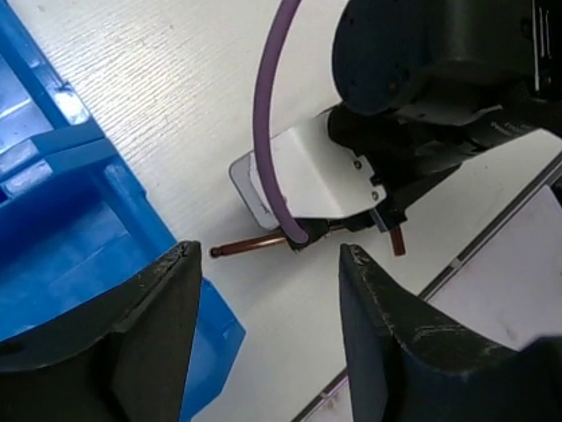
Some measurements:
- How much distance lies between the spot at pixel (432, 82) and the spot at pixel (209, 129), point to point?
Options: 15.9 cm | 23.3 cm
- 23.3 cm
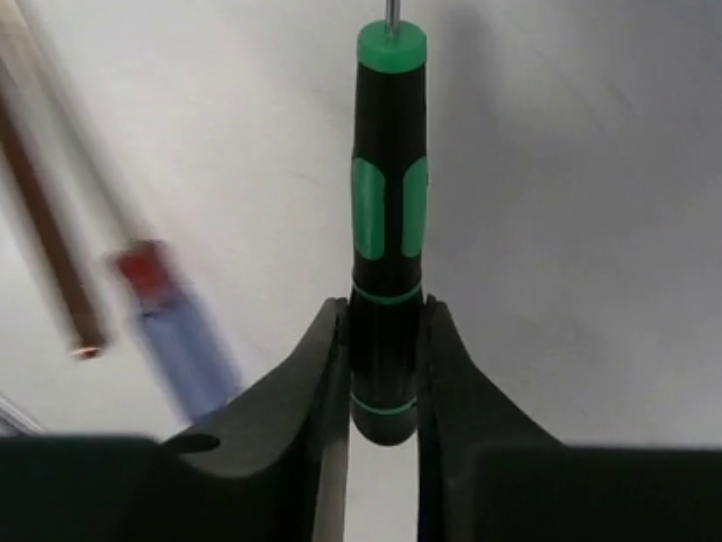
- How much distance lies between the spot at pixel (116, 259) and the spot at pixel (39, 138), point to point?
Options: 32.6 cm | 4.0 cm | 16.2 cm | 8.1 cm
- 4.0 cm
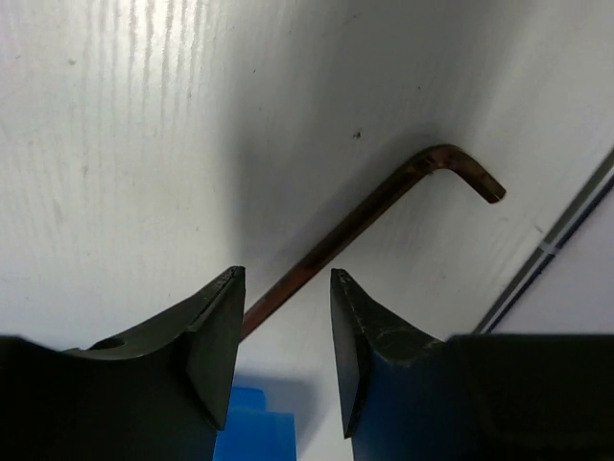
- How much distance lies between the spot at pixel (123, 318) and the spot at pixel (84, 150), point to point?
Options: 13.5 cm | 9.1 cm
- 9.1 cm
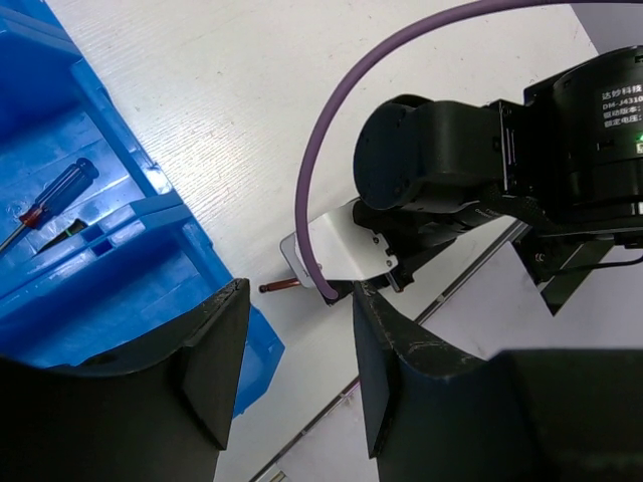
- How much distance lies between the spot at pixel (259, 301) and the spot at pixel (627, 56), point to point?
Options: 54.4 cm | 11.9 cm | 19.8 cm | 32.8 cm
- 32.8 cm
